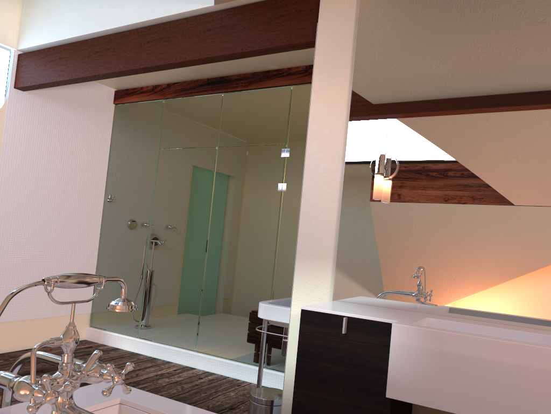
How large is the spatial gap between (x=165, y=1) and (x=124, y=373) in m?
2.83

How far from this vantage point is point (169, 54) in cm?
311

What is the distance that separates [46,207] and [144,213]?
845 millimetres

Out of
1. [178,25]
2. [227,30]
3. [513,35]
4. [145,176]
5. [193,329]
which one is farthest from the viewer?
[145,176]

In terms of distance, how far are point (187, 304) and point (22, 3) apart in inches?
114

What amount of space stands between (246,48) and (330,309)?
1.66 metres

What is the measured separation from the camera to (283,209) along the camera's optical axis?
147 inches

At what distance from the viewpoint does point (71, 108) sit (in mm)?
4422

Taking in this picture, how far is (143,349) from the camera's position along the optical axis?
4.34 meters

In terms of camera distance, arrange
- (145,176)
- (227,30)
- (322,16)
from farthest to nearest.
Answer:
(145,176) > (227,30) > (322,16)

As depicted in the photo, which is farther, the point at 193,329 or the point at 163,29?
the point at 193,329

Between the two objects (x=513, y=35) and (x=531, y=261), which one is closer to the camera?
(x=531, y=261)

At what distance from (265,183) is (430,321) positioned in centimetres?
213

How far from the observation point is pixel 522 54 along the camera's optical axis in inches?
79.8

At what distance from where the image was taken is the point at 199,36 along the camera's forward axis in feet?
9.83

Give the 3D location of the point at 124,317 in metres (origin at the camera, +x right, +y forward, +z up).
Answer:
(-1.43, 4.51, -0.86)

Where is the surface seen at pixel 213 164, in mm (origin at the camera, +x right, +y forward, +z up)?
(-533, 4126, 535)

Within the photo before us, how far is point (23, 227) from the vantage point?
4071 mm

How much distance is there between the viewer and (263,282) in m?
3.78

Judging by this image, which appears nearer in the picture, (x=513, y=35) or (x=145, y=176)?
(x=513, y=35)

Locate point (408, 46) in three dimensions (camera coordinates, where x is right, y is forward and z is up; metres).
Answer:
(0.64, 2.29, 0.86)

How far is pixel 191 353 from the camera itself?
4.06 m

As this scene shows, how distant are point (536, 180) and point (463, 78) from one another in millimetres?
557
